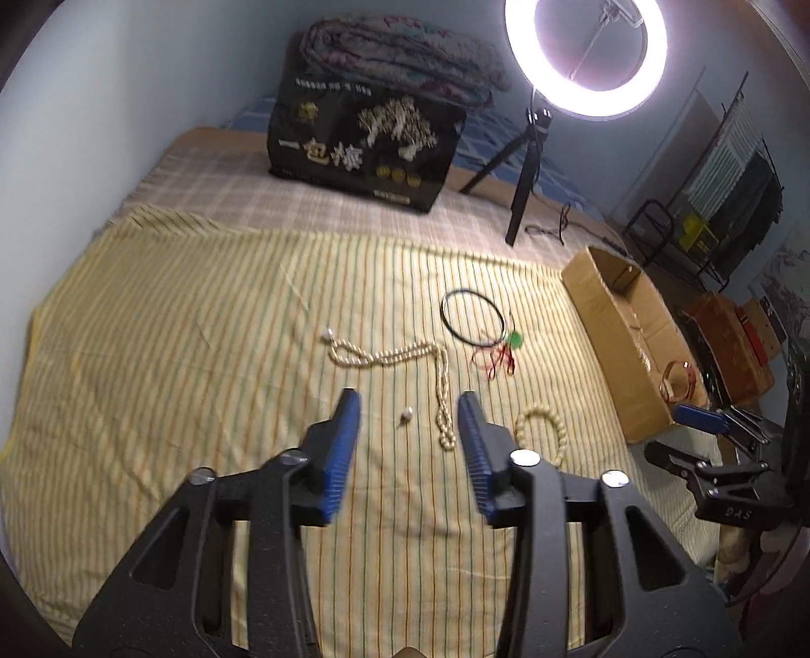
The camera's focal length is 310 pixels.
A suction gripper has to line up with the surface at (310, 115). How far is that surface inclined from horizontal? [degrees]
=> about 69°
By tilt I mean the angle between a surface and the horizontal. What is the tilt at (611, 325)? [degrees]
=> about 79°
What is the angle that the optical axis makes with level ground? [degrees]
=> about 51°
